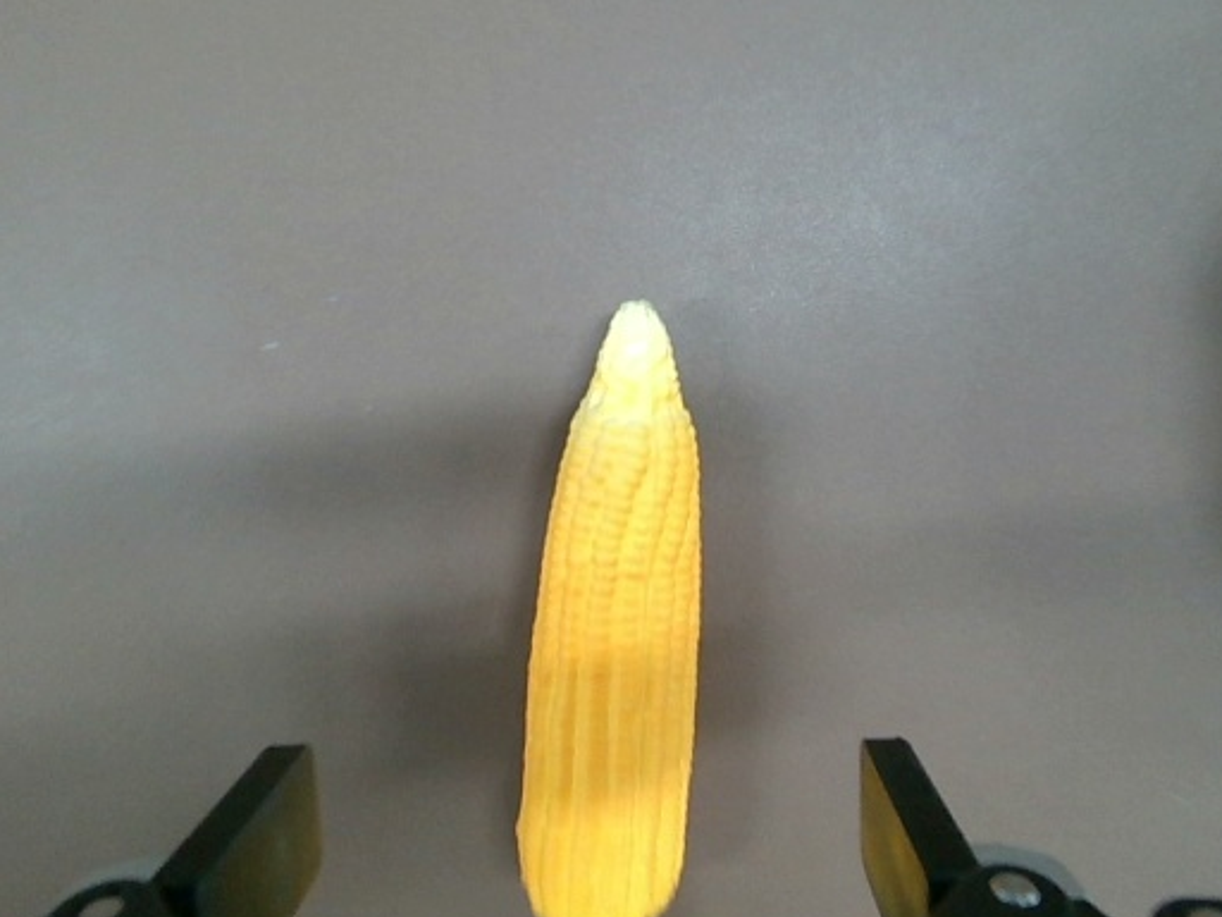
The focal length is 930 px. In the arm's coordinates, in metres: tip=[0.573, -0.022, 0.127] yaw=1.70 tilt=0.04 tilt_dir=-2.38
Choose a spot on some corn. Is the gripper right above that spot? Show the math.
Corn: pixel (616, 612)
Going straight down, the gripper lands at: (616, 617)
Error right in the image ≈ 0.000 m
Error up in the image ≈ 0.001 m
Image right, in the arm's axes = (cos(yaw), sin(yaw)) = (cos(1.70), sin(1.70)) = (-0.129, 0.992)
Image up, in the arm's axes = (-sin(yaw), cos(yaw)) = (-0.992, -0.129)
Move = error right × image right + error up × image up = 0.000 × (-0.129, 0.992) + 0.001 × (-0.992, -0.129) = (-0.001, 0.000) m
Target = tip + move = (0.573, -0.022) + (-0.001, 0.000) = (0.572, -0.022) m
Distance to move = √((-0.001)² + 0.000²) = 0.001 m
Lined up (within 0.02 m)? 0.001 < 0.02, so yes
